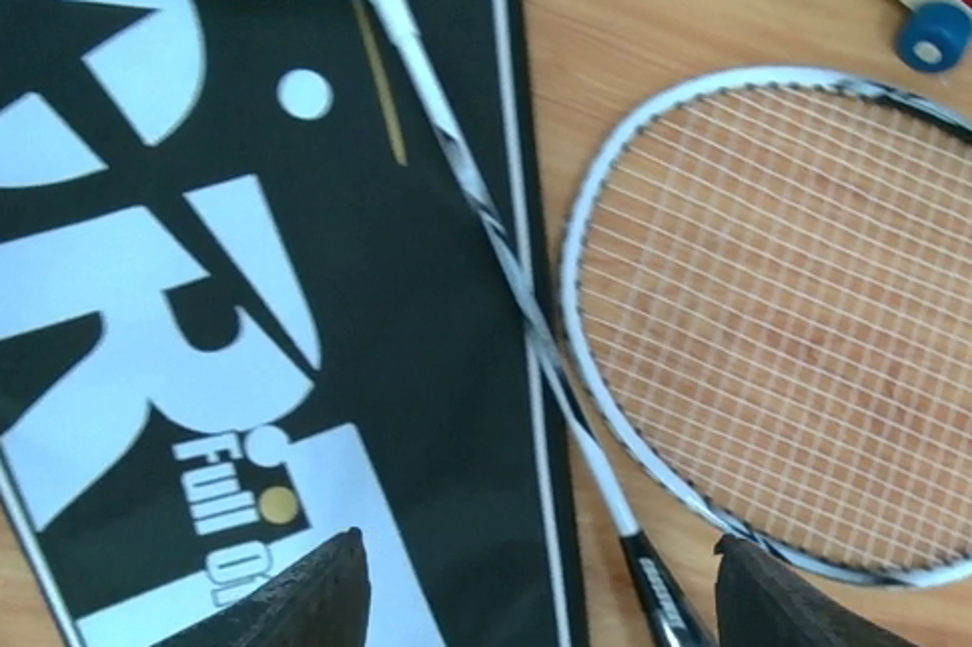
Input: How big is the sideways gap from the hand to the black bag located at [187, 327], and which way?
Output: 11.5 cm to the left
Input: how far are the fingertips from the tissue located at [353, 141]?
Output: I can't tell, because I don't see any tissue.
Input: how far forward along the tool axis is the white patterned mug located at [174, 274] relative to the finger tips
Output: There isn't a white patterned mug in this view.
